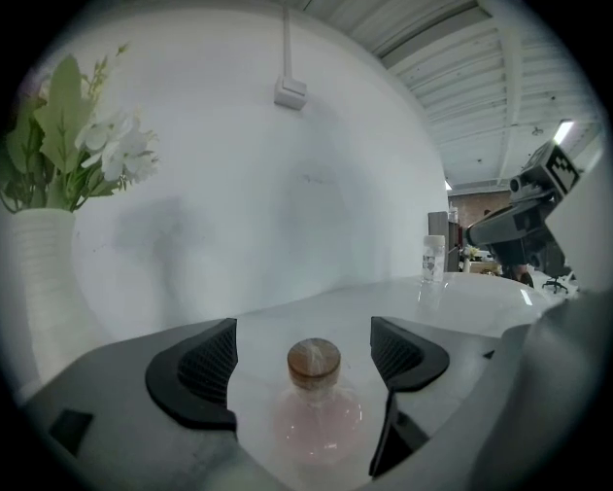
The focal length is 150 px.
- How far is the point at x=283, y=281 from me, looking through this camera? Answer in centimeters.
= 34.7
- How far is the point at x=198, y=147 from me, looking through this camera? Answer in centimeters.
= 23.9
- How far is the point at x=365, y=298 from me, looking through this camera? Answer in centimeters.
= 37.7
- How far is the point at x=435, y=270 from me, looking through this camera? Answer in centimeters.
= 35.8
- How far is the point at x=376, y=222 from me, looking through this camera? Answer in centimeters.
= 52.2
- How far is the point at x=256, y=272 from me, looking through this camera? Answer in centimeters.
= 31.6
